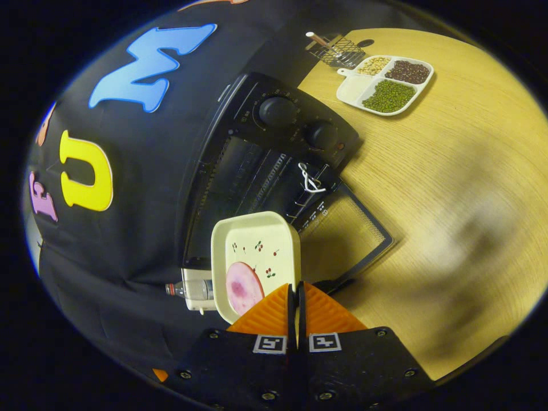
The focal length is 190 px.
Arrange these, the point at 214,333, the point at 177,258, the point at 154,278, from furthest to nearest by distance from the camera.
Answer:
1. the point at 154,278
2. the point at 177,258
3. the point at 214,333

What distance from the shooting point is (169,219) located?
2.041ft

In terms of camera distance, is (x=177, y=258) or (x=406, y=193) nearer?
(x=406, y=193)

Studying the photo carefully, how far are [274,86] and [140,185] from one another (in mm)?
566

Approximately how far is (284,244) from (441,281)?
172mm

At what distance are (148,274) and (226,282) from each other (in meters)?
0.821

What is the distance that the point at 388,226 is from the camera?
0.182 meters

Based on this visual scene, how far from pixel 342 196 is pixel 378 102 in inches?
6.81

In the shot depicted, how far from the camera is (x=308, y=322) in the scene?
0.079m

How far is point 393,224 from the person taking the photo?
17.7cm

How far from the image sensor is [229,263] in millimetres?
219

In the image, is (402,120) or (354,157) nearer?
(402,120)

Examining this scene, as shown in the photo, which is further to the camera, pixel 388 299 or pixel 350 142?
pixel 350 142

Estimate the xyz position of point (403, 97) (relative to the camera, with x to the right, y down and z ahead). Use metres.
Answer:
(0.167, -0.169, 0.159)

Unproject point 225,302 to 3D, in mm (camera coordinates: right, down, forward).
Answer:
(-67, 143, 204)

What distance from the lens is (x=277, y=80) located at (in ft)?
0.445

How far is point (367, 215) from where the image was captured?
0.172 metres

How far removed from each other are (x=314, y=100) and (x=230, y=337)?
0.744 feet

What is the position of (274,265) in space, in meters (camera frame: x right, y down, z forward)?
(0.000, 0.062, 0.160)

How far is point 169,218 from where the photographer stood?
24.40 inches

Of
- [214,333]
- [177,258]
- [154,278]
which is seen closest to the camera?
[214,333]

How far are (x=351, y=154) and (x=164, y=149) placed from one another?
1.596 ft

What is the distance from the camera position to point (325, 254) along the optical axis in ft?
0.706
